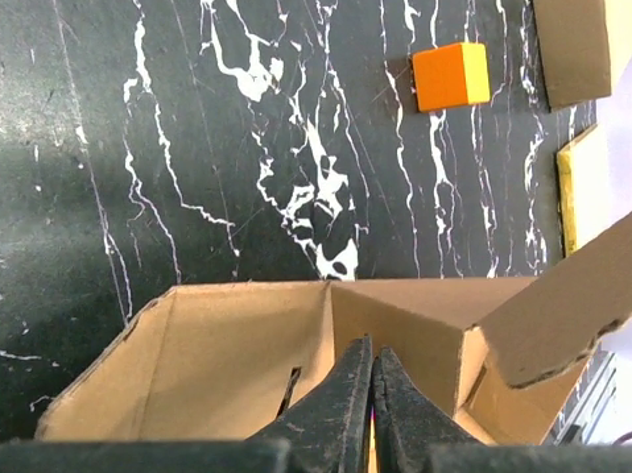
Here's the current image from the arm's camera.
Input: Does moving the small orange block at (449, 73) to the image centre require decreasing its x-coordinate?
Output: yes
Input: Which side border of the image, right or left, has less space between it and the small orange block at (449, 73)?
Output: right
